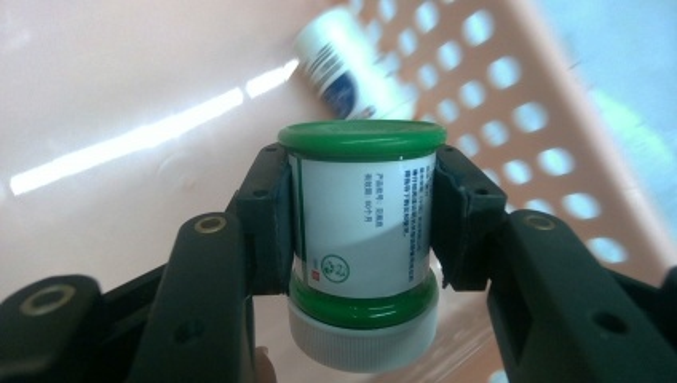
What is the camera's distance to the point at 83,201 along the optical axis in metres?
0.137

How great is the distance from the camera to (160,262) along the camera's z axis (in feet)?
0.462

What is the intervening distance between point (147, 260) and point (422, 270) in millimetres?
111

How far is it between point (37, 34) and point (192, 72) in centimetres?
6.1

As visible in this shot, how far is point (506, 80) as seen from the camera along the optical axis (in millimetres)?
101

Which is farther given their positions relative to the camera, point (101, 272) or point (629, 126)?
point (629, 126)

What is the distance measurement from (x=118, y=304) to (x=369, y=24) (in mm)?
132

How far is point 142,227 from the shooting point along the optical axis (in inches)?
5.53

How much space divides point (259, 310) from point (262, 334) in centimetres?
1.0

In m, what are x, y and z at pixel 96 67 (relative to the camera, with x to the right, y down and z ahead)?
(-0.101, -0.052, 0.143)

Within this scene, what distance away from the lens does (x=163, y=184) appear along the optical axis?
143mm

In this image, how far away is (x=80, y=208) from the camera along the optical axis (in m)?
0.137

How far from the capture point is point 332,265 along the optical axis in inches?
3.38

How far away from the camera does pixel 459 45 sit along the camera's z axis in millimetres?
109

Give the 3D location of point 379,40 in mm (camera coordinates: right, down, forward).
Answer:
(17, -63, 143)

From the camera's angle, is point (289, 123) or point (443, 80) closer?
point (443, 80)

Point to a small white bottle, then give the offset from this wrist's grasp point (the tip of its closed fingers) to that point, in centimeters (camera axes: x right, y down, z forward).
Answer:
[363, 232], offset (0.1, 1.4, -2.7)
